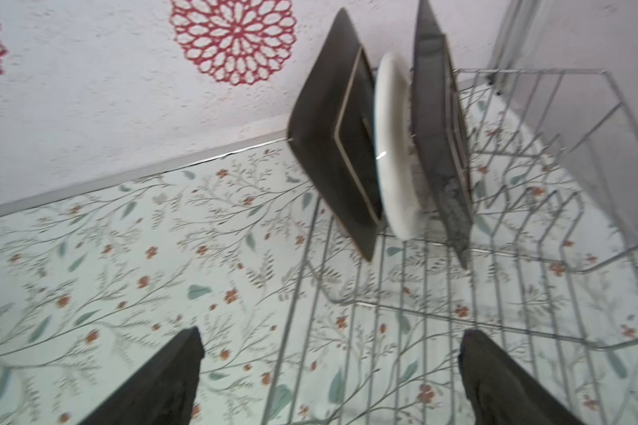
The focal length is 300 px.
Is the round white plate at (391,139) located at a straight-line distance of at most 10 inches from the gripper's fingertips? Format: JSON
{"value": true}
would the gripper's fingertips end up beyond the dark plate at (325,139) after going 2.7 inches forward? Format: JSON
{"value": false}
